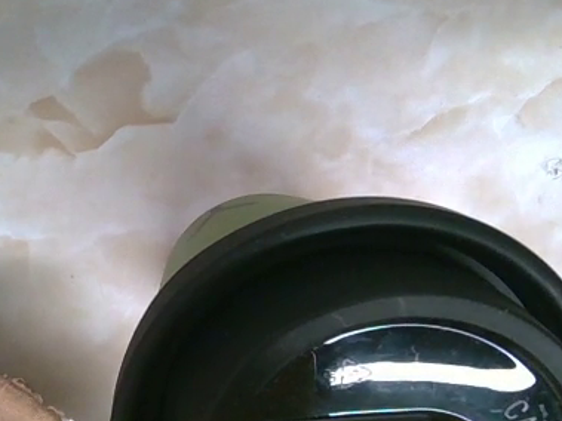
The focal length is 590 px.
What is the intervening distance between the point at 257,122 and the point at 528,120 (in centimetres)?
9.4

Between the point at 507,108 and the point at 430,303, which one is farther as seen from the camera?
the point at 507,108

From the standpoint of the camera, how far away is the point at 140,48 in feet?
0.61

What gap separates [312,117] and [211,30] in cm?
4.3

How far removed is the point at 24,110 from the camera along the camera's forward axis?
0.18m

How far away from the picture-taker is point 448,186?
0.706 feet

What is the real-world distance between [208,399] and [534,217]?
0.18 m

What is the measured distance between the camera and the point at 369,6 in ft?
0.65

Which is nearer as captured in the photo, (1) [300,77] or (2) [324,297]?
(2) [324,297]

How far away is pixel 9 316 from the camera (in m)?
0.19

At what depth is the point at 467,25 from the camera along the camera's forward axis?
207mm

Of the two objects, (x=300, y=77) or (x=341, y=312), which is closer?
(x=341, y=312)

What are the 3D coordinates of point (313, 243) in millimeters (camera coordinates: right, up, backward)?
(5, -5, -93)

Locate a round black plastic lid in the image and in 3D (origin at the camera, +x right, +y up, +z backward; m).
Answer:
[383, 378], at (0.015, -0.026, -0.090)

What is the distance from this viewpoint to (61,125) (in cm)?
18.3

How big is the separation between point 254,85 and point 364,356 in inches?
4.91

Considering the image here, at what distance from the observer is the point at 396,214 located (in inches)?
3.71

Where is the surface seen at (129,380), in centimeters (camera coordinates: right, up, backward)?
(-2.5, -2.8, -9.1)
